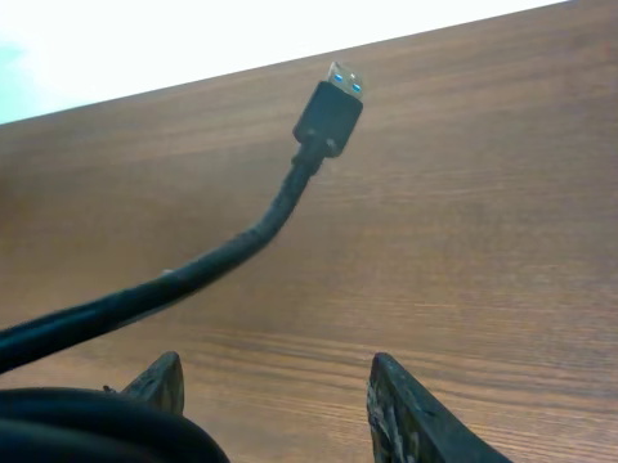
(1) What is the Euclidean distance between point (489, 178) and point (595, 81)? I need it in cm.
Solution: Approximately 13.9 centimetres.
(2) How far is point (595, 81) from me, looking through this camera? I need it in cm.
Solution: Estimated at 40.7 centimetres.
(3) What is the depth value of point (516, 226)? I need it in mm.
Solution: I'd estimate 359 millimetres.
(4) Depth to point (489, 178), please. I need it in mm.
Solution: Approximately 390 millimetres.
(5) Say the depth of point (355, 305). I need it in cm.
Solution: Looks like 36.7 centimetres.
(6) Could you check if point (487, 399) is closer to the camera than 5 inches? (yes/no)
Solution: No
